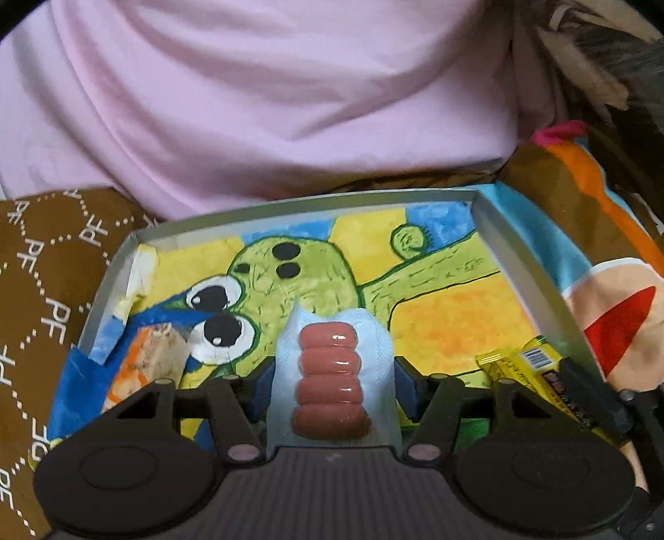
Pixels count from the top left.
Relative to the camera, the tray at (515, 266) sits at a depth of 22.1 centimeters.
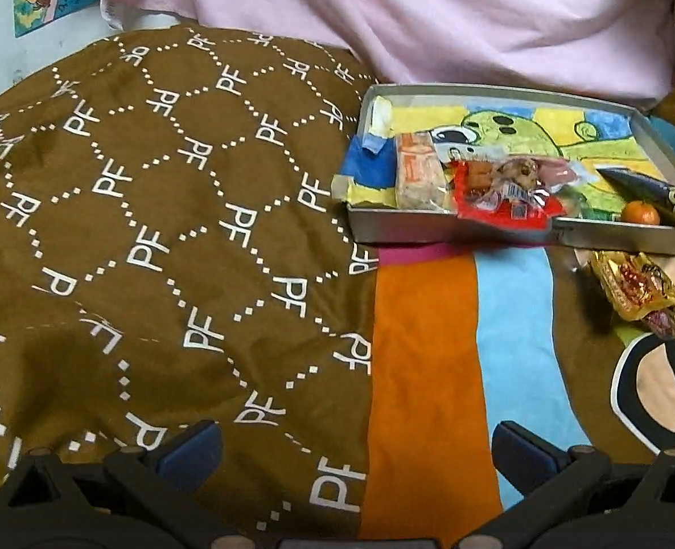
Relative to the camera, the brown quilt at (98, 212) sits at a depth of 26.5 centimeters.
